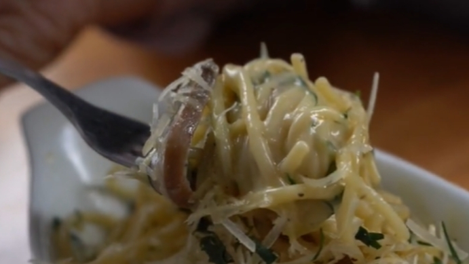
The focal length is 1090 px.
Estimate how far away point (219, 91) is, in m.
0.35
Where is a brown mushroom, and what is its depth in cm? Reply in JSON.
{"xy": [184, 138], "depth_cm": 32.1}
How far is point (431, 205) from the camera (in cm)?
36.4
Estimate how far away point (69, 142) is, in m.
0.40
